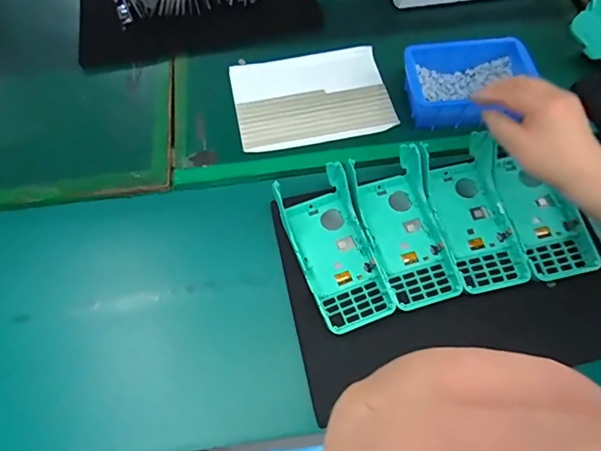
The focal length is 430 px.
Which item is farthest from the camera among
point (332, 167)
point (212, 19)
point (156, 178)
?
point (212, 19)

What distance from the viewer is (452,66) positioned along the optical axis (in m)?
0.56

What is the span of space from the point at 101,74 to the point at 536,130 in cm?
53.9

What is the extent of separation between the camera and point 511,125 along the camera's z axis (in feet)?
1.30

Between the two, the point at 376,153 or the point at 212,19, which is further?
the point at 212,19

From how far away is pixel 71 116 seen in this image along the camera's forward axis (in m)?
0.56

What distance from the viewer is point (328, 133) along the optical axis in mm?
545

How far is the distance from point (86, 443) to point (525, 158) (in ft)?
1.66

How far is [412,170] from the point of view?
498 millimetres

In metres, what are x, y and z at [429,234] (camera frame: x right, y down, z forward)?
(0.144, 0.010, 0.479)

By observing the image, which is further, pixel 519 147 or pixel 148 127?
pixel 148 127

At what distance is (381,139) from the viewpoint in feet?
1.75

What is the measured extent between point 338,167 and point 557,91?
0.21m

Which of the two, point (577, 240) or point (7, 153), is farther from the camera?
point (7, 153)

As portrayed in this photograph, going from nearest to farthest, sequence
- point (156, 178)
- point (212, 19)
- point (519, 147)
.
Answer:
point (519, 147) < point (156, 178) < point (212, 19)

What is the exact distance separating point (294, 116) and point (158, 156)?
18.0 cm

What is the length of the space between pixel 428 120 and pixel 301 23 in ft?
0.73

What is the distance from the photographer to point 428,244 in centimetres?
47.4

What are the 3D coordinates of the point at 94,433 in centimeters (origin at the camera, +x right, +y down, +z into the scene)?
(-20.7, 20.9, 43.2)

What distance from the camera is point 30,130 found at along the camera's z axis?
1.815ft

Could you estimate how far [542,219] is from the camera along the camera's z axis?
48.4cm

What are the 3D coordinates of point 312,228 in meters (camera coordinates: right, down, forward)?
(0.014, 0.003, 0.485)

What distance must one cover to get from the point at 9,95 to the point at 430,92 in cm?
56.1
